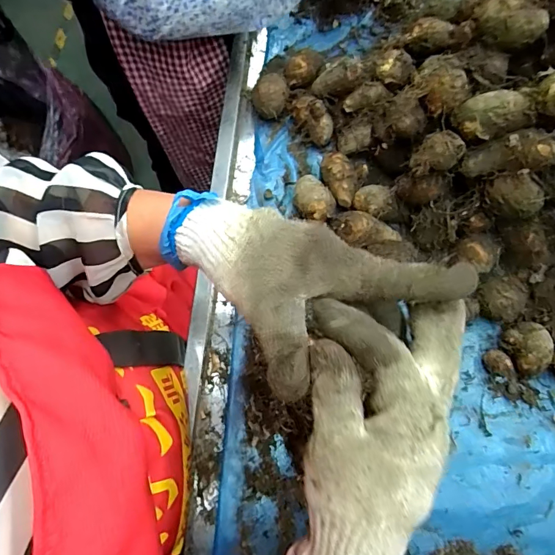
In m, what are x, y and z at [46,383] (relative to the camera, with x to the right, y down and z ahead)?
(-0.108, 0.049, 0.191)

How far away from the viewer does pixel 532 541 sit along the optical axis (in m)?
0.390

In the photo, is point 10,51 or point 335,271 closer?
point 335,271

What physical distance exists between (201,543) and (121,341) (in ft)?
0.727

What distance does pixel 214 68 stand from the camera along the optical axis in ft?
1.862

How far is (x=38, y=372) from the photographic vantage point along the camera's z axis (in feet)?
0.629

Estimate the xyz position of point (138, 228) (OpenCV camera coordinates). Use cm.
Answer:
(-9.2, -3.2, 27.1)

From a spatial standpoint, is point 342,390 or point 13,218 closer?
point 342,390

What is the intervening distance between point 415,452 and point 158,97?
56.9 cm

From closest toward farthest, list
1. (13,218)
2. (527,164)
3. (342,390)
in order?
(342,390) → (13,218) → (527,164)

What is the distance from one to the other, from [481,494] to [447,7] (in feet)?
1.798

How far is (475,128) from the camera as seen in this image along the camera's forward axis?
0.381 metres

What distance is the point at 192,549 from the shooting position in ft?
1.287

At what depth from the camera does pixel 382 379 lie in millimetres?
215

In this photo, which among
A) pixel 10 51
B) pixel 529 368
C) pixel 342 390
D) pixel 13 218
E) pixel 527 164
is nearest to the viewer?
pixel 342 390

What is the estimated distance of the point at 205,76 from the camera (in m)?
0.570

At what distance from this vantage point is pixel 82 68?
1786 millimetres

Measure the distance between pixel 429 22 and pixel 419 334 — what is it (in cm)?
42.9

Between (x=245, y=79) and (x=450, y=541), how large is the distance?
23.07 inches

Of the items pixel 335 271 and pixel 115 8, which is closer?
pixel 335 271

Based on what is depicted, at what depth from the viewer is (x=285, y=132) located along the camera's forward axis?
524 mm

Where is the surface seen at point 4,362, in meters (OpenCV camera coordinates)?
(-0.119, 0.037, 0.179)

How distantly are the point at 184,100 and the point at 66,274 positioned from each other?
39.7 cm
